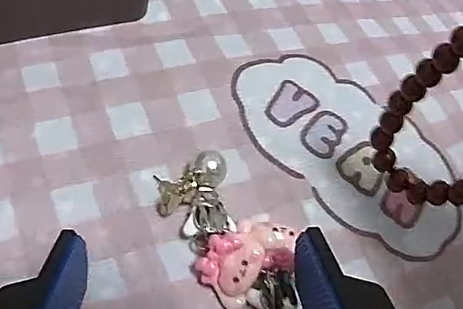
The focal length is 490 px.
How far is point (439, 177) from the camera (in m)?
0.166
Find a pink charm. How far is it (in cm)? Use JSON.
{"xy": [233, 258], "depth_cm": 12.9}
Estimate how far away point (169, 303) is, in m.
0.122
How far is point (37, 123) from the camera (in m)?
0.146
